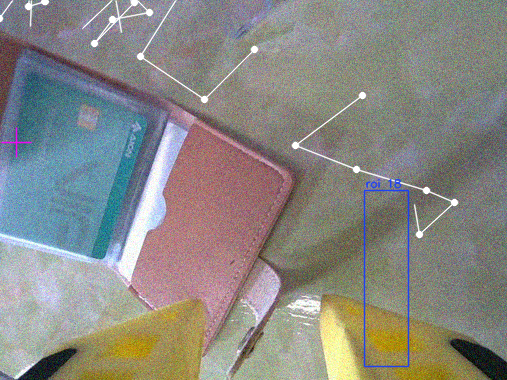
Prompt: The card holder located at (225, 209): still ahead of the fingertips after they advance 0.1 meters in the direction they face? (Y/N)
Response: N

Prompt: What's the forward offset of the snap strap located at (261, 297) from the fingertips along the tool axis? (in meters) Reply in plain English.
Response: The axial distance from the jaws to the snap strap located at (261, 297) is 0.037 meters.

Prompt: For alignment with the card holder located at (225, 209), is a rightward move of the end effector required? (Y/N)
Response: N

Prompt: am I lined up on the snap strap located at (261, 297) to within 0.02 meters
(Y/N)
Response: N

